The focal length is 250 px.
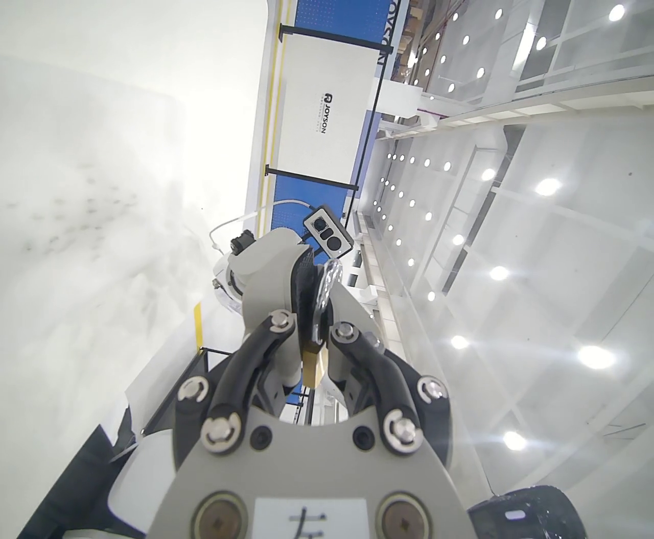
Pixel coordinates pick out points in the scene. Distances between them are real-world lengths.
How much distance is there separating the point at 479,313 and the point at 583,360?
2071 millimetres

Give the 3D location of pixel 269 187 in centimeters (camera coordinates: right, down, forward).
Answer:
(-67.6, -112.1, 329.4)

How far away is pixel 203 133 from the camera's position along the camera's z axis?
36.8 centimetres

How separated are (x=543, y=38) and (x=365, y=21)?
515.8cm

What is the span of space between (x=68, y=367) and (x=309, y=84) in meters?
3.246

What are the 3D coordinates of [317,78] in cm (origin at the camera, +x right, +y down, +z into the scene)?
(-2.3, -210.7, 261.1)

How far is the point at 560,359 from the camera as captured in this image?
14.286 feet

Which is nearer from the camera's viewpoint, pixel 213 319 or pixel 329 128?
pixel 213 319

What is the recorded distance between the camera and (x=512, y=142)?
5.320 m

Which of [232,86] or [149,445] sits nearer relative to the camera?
[232,86]

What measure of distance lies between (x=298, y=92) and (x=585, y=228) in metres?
5.386

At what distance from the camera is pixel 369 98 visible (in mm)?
2639

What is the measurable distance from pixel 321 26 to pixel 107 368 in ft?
11.146

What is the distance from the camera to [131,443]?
0.835m

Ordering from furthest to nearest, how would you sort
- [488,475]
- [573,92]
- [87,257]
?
1. [488,475]
2. [573,92]
3. [87,257]

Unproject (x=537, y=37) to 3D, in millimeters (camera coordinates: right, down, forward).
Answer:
(4606, -4921, 4451)

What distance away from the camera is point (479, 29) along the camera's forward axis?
5549mm

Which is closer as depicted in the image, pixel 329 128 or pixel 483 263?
pixel 329 128

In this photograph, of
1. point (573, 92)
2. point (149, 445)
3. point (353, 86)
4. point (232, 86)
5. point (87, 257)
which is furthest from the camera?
point (573, 92)

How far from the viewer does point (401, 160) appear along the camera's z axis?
324.33 inches

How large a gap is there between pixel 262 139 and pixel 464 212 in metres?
5.669

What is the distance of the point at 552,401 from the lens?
4.405 meters

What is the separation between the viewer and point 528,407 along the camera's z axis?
4.743 metres
